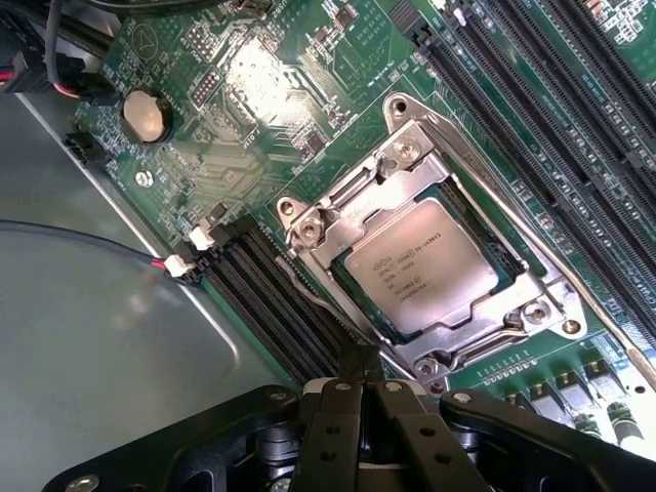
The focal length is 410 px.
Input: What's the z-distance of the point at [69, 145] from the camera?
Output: Around 17.6 cm
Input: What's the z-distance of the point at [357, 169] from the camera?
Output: Around 14.0 cm
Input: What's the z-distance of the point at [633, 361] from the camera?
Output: Around 13.4 cm
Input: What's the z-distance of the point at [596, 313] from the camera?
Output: Around 13.3 cm
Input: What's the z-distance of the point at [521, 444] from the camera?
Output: Around 8.7 cm
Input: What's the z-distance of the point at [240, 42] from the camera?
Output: Around 14.3 cm
